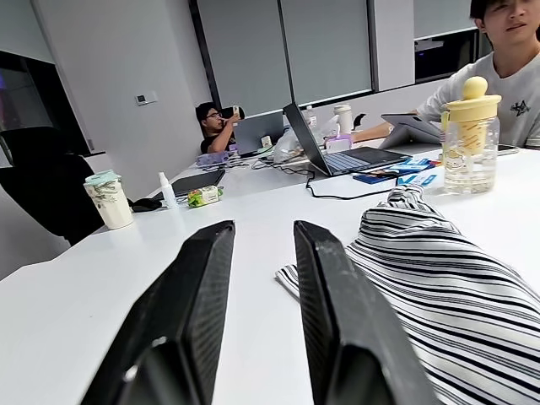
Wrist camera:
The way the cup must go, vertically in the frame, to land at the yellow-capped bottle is up.
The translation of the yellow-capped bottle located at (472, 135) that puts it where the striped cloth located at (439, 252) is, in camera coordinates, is 17.0 cm left, 17.6 cm down and 17.2 cm back.
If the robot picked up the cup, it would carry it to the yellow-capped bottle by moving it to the right in the frame.
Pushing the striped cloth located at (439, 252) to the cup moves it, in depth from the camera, farther
